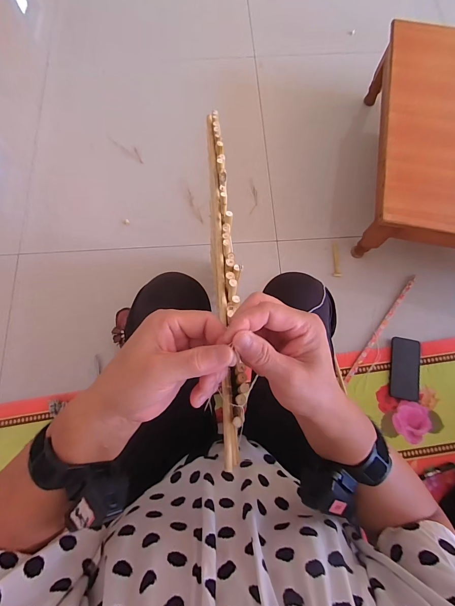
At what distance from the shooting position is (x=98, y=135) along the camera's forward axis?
40.89 inches

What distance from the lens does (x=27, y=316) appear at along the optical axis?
913 mm

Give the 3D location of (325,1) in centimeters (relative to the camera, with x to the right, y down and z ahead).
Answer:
(40.3, -124.6, 124.7)

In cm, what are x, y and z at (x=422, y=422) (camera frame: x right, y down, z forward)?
(51.0, 31.2, 79.2)

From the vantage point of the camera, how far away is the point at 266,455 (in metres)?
0.425

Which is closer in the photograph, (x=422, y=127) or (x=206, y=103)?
(x=422, y=127)

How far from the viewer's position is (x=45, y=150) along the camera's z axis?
3.263 feet

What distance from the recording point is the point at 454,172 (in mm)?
746

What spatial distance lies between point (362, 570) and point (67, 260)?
3.258ft

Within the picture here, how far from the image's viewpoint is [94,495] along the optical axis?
0.783ft

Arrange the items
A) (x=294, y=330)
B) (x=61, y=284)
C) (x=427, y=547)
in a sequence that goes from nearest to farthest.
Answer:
(x=294, y=330)
(x=427, y=547)
(x=61, y=284)

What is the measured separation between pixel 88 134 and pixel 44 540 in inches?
44.80

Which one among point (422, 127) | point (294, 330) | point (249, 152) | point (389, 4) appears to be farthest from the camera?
point (389, 4)

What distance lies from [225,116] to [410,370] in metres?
1.017

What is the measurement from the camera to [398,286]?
89.0 cm

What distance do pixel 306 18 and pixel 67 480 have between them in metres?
1.739

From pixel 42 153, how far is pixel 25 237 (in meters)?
0.290

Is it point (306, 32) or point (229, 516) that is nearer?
point (229, 516)

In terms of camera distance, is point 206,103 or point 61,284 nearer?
point 61,284

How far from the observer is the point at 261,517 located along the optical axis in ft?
1.053

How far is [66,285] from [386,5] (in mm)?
1573

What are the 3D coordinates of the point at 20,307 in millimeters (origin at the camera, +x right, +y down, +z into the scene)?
(-626, 15, 914)

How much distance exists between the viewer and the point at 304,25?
1265 mm
